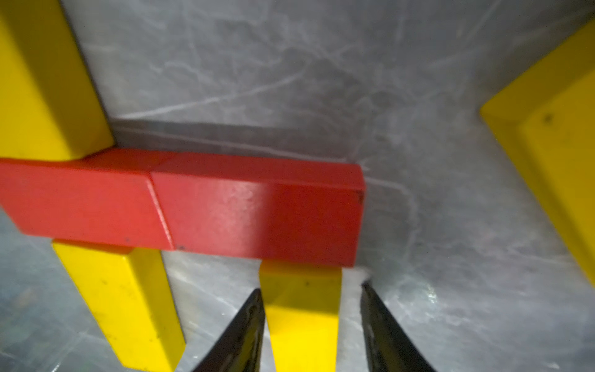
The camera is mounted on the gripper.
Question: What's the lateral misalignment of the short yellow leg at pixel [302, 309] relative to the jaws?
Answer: Left 1 mm

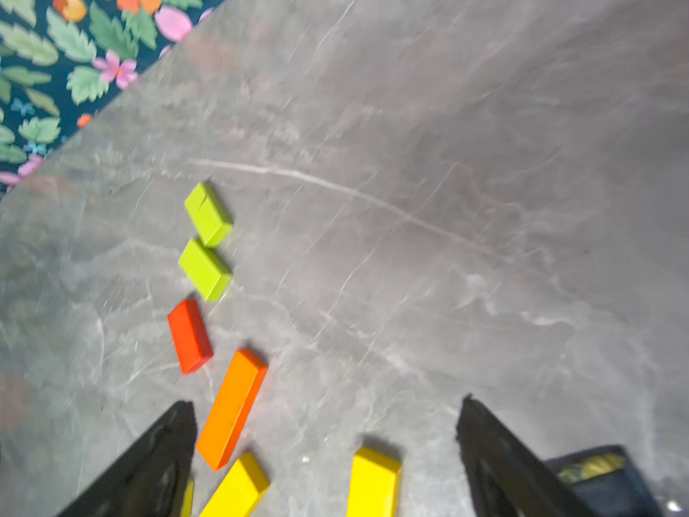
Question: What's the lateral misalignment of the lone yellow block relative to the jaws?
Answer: Right 37 mm

